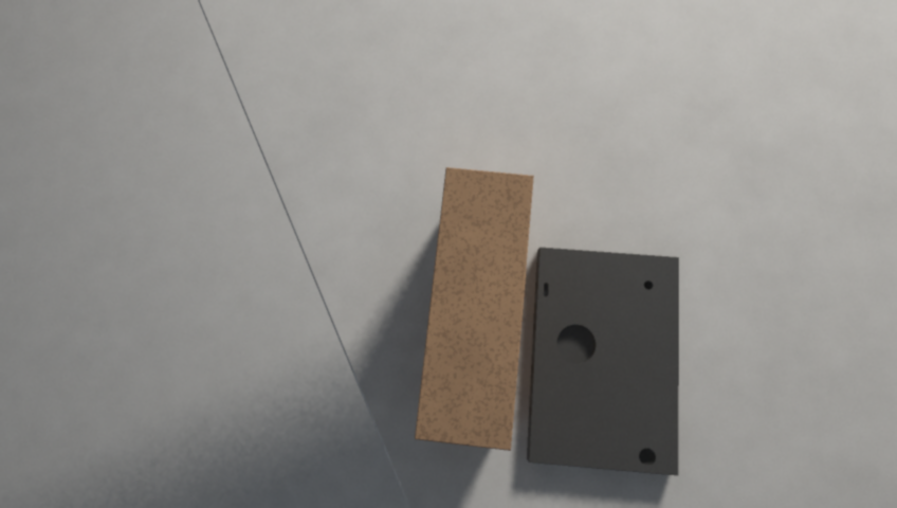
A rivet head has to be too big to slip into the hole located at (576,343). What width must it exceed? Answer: Approx. 32 mm.
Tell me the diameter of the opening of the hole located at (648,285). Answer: Approx. 8 mm.
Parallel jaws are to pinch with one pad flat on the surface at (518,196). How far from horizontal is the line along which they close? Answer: Approx. 90 deg.
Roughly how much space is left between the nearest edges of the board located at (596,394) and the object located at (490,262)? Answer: Approx. 19 mm.
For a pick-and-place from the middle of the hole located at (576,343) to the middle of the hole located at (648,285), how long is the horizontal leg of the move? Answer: Approx. 79 mm.
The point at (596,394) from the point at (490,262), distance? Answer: Approx. 155 mm.
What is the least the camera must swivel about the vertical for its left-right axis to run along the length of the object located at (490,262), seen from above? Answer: Approx. 84 deg.
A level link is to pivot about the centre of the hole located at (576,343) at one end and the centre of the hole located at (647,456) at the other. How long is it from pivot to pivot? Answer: Approx. 103 mm.
